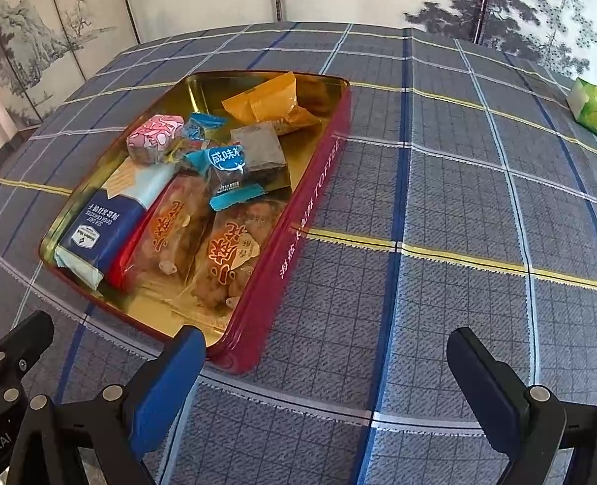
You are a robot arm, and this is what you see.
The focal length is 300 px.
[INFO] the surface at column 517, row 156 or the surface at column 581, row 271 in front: the surface at column 581, row 271
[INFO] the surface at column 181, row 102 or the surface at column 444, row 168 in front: the surface at column 444, row 168
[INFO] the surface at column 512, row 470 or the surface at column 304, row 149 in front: the surface at column 512, row 470
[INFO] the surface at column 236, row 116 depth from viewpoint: 0.25 m
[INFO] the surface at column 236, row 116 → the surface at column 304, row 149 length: 0.07 m
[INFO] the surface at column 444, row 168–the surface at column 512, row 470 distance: 0.24 m
